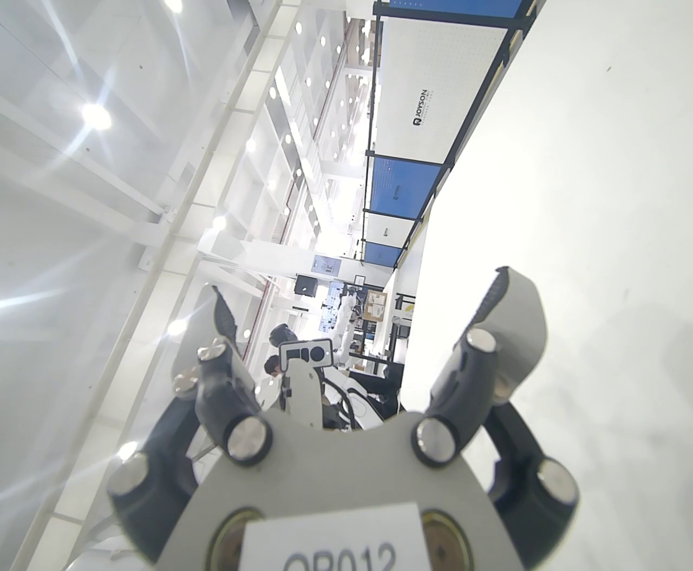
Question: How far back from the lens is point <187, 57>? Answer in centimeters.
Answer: Approximately 513.0 centimeters.

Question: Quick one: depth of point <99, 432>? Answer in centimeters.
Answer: Roughly 449.8 centimeters from the viewpoint.

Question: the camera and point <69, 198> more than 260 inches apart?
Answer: no

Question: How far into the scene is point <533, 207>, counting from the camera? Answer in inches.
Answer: That's 9.6 inches.

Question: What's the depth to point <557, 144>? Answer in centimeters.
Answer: Estimated at 22.8 centimeters.

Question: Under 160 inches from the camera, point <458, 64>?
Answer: yes

